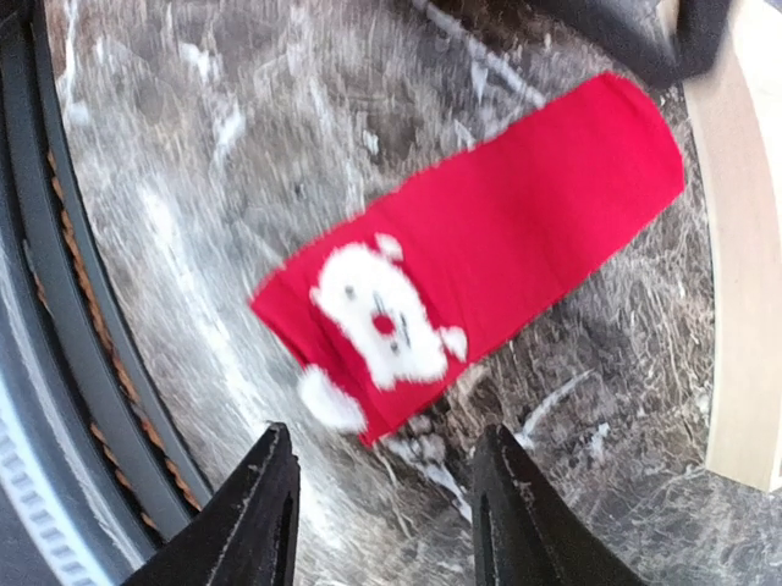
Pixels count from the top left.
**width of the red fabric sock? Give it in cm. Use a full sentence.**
Width-wise, the red fabric sock comes in at 7.9 centimeters.

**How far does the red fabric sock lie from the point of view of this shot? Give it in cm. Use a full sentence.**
Relative to the camera, the red fabric sock sits at a depth of 17.0 centimeters.

